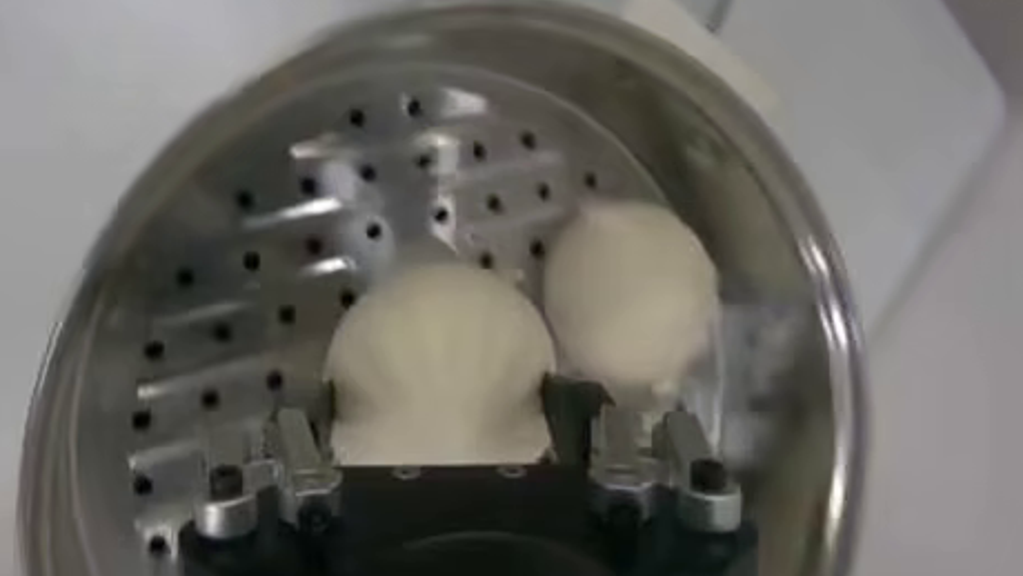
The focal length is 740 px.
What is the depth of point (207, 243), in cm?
26.8
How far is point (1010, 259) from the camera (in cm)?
54.4
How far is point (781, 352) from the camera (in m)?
0.305
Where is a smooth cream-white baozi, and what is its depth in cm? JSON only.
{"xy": [632, 279], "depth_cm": 28.2}
